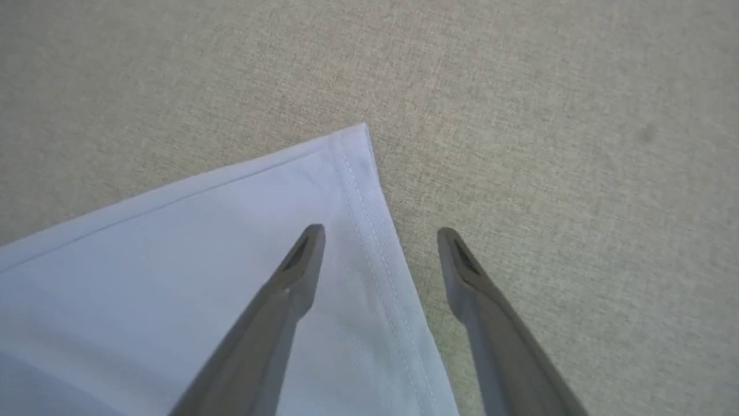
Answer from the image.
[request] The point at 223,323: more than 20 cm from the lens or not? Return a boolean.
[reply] false
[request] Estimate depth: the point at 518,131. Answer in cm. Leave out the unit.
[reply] 13.4
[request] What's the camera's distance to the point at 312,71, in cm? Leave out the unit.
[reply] 14.1
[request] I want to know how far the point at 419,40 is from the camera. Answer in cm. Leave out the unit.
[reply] 14.2
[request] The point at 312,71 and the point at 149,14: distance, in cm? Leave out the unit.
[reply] 10.0
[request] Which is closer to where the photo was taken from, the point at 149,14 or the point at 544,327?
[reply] point at 544,327
